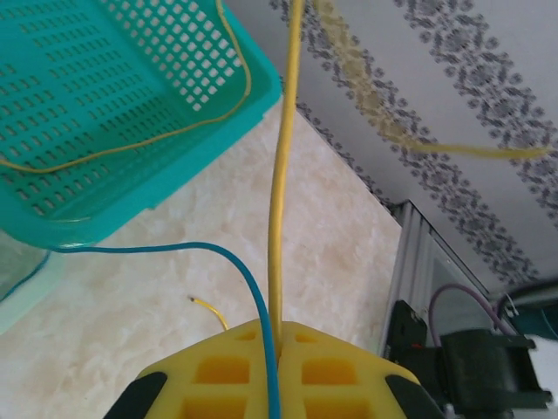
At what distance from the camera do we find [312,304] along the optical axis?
39.2 cm

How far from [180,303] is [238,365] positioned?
9.51 inches

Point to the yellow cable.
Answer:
[282,175]

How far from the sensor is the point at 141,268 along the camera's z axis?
11.29 inches

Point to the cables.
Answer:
(276, 219)

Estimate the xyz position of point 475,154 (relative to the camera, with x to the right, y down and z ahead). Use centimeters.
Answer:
(31.8, -9.2, 53.5)

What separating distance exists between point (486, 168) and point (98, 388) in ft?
1.931

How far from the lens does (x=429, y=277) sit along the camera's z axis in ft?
1.900

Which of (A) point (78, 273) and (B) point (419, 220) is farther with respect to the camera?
(B) point (419, 220)

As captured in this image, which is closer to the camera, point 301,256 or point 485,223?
point 301,256

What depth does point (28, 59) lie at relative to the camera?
287 millimetres

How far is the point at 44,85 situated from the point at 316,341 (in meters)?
0.323

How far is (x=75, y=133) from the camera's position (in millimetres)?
289

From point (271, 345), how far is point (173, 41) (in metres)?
0.345

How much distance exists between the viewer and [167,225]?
31.6cm

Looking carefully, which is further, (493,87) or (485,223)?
(485,223)

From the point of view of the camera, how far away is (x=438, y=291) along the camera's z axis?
0.582 meters

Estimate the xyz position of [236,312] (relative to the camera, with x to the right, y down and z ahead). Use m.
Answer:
(-0.035, 0.096, 0.328)

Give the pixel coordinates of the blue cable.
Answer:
[130,248]

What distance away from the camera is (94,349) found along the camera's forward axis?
24.4cm
